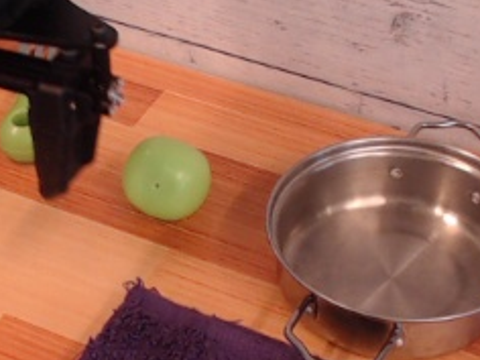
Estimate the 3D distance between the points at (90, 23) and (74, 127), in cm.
3.5
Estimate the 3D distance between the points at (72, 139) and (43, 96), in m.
0.019
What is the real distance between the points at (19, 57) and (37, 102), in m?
0.024
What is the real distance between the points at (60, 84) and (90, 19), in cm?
2.4
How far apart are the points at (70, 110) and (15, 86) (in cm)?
2.6
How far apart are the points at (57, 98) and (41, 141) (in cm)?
2.2
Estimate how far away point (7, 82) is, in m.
0.422
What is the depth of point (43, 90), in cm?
40.4
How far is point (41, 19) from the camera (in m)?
0.405
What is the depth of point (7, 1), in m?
0.401
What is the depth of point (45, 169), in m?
0.428
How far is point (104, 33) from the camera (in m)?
0.398
